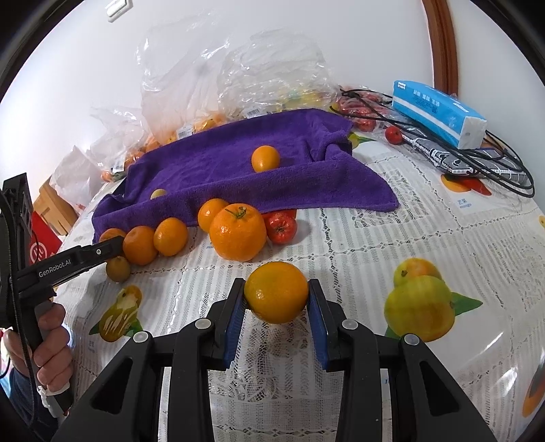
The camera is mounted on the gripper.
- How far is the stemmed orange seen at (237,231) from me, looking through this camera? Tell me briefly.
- It's about 0.141 metres away.
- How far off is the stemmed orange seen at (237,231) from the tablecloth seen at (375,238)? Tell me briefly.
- Around 0.103 metres, point to point.
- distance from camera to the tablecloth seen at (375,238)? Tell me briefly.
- 0.150 metres or so.
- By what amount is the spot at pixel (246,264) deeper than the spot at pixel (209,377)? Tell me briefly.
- Roughly 0.061 metres farther from the camera.
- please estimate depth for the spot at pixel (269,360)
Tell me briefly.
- Looks like 0.104 metres.
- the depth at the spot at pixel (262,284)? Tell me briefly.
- Maybe 0.101 metres.
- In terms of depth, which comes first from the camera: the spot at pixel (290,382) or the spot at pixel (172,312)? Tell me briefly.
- Looks like the spot at pixel (290,382).
